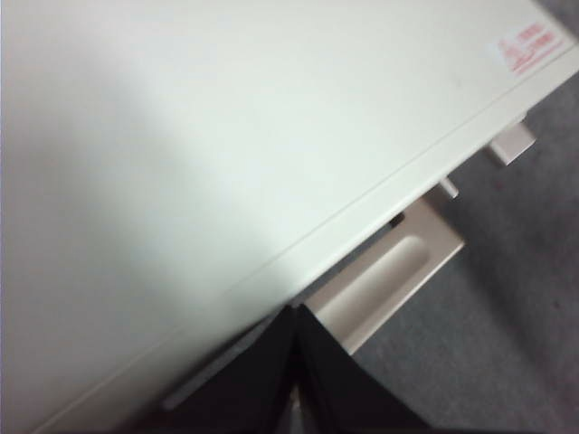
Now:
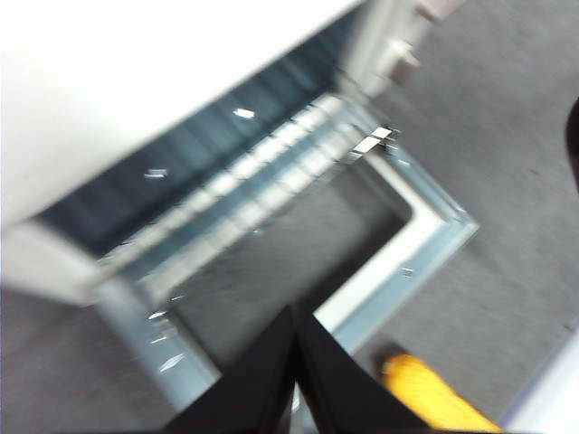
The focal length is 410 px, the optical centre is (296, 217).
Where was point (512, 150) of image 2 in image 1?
[535, 279]
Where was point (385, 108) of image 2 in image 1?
hidden
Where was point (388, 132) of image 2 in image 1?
hidden
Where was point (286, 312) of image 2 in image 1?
on the gripper
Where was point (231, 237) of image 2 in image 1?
hidden
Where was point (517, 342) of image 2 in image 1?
out of view
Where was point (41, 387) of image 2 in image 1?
out of view
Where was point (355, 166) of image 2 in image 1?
hidden
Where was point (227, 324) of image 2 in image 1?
out of view
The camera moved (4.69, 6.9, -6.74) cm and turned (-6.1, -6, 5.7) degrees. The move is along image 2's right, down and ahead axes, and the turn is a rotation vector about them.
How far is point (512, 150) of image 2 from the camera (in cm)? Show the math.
In image 1: (535, 279)
Lens distortion: small
With the camera's turn undone = (535, 279) rotated by (6.1, 6, -5.7) degrees = (598, 210)
Parallax in x = 598 - 512 = 86 px
Pixels from centre = 598 - 296 = 302 px
Depth = (focal length · move right - pixels from centre · move ahead) / parallax = (410 · 4.69 - 302 · (-6.74)) / 86 = (1922.9 - (-2035.48)) / 86 = 3958.38 / 86 = 46.0 cm
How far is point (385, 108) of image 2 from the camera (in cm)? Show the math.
In image 1: hidden, so can't triangulate
Estimated depth ≈ 45.6 cm
